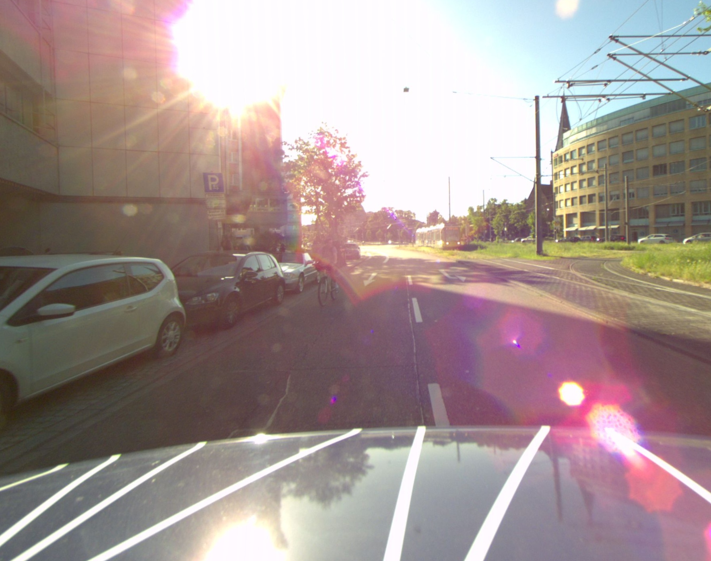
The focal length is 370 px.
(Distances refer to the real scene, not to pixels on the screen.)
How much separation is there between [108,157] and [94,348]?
1560cm

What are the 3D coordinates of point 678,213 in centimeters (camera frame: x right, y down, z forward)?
(5515, -1115, 5269)

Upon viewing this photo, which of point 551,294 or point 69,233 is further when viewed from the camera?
point 69,233

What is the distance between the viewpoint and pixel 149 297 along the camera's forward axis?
5632 mm

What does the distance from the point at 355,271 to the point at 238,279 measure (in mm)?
12956

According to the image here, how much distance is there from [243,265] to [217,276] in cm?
114

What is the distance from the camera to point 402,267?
21483 millimetres

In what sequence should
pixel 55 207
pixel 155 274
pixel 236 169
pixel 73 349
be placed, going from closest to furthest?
1. pixel 73 349
2. pixel 155 274
3. pixel 55 207
4. pixel 236 169

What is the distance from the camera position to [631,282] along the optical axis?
10473mm

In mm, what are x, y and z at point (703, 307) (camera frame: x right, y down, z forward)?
(7238, 613, 6507)

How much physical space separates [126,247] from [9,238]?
3.62m

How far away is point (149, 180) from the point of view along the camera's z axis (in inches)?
688

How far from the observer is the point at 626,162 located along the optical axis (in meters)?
58.8

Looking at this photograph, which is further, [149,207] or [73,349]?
[149,207]

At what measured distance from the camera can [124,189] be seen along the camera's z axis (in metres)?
17.4

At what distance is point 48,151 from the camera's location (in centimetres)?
1604

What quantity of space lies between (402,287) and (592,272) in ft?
26.6

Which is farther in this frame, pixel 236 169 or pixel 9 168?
pixel 236 169

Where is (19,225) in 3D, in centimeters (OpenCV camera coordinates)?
(-1259, -228, 1666)

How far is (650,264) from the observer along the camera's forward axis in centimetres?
1217

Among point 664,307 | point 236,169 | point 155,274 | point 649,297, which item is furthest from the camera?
point 236,169

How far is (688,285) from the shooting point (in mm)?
8770

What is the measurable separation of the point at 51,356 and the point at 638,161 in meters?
78.9
